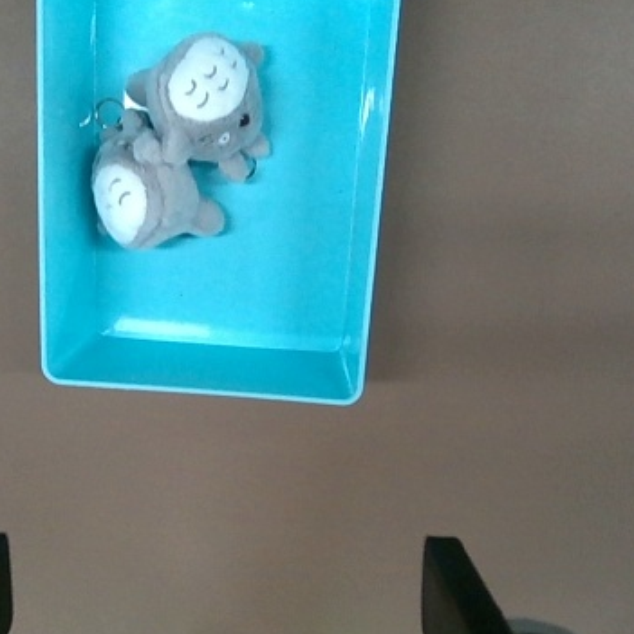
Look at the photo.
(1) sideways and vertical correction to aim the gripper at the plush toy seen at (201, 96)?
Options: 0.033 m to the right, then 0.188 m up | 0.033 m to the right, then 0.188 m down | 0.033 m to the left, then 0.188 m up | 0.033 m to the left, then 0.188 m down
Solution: 0.033 m to the left, then 0.188 m up
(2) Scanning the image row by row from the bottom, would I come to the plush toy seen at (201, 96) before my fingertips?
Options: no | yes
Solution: no
